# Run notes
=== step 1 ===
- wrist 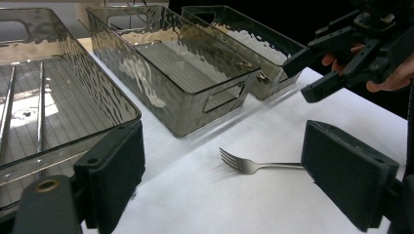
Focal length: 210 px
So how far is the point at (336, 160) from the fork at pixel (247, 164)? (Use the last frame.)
203 mm.
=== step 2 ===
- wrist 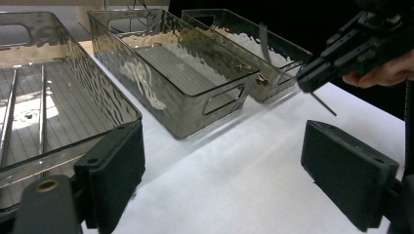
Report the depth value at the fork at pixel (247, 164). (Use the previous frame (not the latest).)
274 mm.
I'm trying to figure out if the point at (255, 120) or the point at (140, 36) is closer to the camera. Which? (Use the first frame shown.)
The point at (255, 120).
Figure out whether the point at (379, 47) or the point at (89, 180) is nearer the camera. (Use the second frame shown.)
The point at (89, 180).
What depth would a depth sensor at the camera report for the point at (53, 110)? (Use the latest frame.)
268 mm.
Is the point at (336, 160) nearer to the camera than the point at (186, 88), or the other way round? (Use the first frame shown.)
The point at (336, 160).
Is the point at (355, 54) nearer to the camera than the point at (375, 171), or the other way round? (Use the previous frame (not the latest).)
The point at (375, 171).
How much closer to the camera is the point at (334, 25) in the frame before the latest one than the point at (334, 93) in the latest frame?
237 mm.
